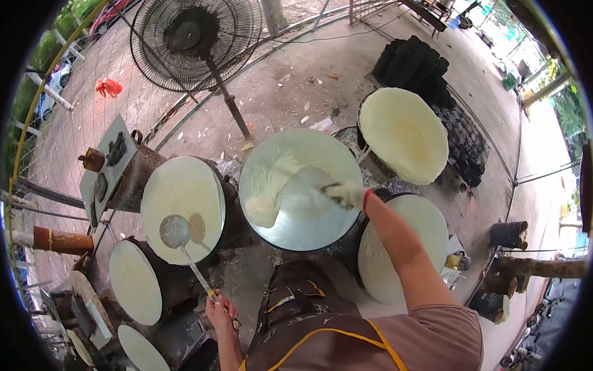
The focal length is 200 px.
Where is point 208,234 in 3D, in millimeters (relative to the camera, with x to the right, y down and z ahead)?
(-291, 161, 581)

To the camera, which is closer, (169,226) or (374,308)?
(169,226)

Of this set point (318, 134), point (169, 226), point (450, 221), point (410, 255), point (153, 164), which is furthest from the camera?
point (450, 221)

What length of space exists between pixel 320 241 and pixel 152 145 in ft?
6.559

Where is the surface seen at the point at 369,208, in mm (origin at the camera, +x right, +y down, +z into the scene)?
(187, 59, 473)

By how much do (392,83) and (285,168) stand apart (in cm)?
139.7

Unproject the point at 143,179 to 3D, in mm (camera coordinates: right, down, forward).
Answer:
(-698, -30, 686)

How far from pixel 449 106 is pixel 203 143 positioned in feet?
8.039

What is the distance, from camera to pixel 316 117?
1563 millimetres

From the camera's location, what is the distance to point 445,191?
1.506 metres

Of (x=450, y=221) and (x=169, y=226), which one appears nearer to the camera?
(x=169, y=226)

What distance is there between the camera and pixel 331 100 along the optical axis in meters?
1.612

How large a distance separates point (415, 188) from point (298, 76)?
4.872ft

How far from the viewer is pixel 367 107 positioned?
2.062ft

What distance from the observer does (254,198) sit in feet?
1.915

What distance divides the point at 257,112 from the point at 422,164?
1.362 metres

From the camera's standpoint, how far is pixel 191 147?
4.991 ft

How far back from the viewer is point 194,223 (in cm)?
58.3

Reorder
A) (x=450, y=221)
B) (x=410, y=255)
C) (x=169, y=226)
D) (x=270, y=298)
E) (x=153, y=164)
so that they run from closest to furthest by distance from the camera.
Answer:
(x=410, y=255) → (x=169, y=226) → (x=270, y=298) → (x=153, y=164) → (x=450, y=221)

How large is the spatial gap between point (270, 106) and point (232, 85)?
519mm

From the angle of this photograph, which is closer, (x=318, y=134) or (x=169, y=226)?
(x=169, y=226)

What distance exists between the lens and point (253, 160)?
619 mm

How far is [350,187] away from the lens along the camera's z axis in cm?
50.7
